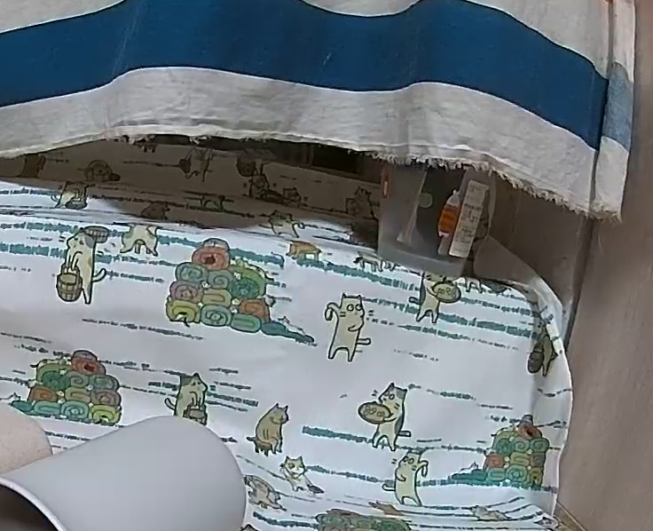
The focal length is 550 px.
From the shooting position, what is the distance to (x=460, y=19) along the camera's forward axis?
341 mm

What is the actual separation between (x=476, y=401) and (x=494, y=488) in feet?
0.27

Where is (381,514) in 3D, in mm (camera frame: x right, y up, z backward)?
(44, -167, -348)

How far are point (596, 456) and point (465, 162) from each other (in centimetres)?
25.0

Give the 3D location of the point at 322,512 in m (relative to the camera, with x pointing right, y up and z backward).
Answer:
(0.002, -0.159, -0.330)

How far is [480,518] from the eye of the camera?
0.39 m

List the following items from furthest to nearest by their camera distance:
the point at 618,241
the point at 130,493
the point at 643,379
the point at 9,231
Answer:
1. the point at 618,241
2. the point at 643,379
3. the point at 9,231
4. the point at 130,493

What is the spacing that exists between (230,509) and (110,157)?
392 mm

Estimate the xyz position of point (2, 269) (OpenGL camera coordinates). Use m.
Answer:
(-0.225, 0.006, -0.337)

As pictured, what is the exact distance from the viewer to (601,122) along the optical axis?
1.293 ft

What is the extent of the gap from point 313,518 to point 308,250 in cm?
18.7

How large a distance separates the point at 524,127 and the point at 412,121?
0.262 feet

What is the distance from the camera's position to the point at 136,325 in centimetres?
36.5

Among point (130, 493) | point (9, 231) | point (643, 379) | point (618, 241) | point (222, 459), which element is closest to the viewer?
point (130, 493)

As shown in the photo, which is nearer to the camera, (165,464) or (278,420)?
(165,464)

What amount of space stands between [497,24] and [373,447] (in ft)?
1.09

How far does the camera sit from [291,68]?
384mm

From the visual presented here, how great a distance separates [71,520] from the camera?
0.14m

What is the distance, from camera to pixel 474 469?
449 mm

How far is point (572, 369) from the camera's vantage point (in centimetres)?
44.5

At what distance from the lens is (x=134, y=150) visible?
0.51 m

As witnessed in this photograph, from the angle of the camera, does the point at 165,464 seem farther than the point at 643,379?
No

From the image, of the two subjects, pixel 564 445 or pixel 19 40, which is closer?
pixel 19 40
